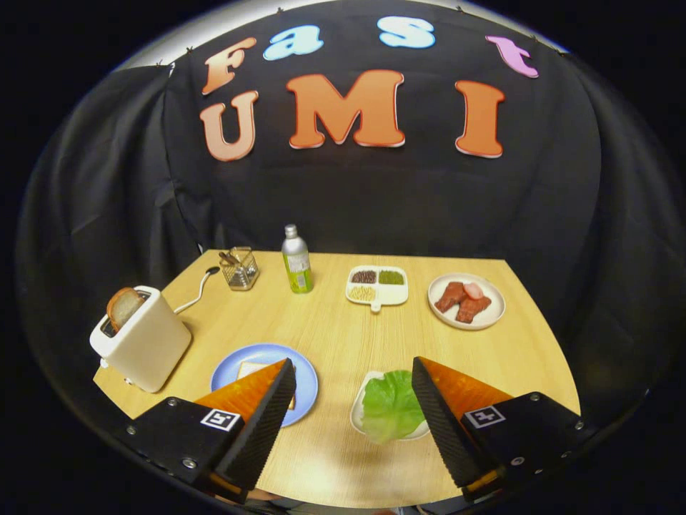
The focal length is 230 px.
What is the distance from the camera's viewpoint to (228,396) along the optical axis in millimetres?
85

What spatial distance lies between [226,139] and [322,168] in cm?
44.9

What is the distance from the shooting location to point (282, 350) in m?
0.399

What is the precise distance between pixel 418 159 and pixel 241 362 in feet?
2.430

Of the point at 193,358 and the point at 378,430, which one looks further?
the point at 193,358

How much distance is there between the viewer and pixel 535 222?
61.1 cm

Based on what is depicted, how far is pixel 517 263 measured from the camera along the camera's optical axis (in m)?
0.722

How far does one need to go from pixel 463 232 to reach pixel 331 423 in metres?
0.735

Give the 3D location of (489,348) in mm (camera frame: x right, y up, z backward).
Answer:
(298, -212, -377)

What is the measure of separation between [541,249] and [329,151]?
0.870 m

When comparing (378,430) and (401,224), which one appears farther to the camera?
(401,224)

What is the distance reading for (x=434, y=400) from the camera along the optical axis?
88 mm

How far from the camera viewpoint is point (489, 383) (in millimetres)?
304

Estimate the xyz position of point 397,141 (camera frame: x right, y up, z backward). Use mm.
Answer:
(157, 397, -607)

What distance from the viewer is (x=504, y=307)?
1.445ft

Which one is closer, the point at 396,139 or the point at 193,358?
the point at 193,358

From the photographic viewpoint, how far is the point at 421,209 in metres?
0.715

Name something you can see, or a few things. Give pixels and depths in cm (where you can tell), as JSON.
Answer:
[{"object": "wooden table", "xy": [334, 336], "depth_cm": 46.4}, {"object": "leafy greens", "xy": [389, 403], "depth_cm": 23.0}, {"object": "glass holder", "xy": [239, 268]}, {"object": "white toaster", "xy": [142, 339]}, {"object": "blue plate", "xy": [266, 357], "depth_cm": 39.3}, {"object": "browned bread slice", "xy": [122, 307]}]
